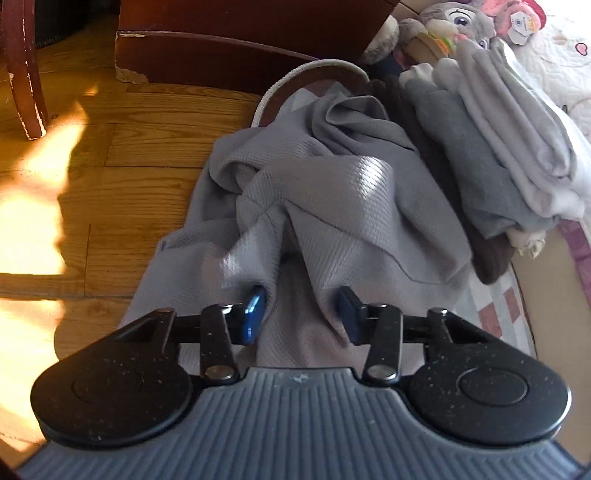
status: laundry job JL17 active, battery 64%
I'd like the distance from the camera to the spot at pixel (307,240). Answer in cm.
14.7 centimeters
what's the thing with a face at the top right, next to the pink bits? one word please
plushie
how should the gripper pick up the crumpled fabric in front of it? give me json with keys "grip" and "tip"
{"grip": "pinch a raised fold", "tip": "lift slowly so it doesn't drag other things along"}
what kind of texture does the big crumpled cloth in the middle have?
it has a fine ribbed, waffle-like texture.
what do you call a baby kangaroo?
a joey
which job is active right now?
job JL17
